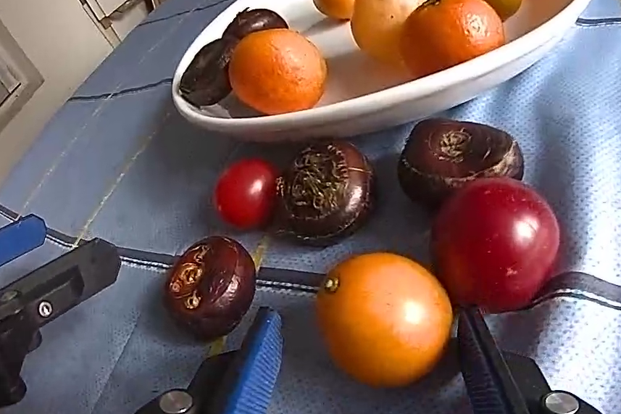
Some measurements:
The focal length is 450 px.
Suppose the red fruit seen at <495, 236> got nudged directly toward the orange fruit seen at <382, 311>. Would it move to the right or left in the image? left
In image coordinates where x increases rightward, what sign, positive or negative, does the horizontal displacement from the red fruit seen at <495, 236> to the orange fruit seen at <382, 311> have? negative
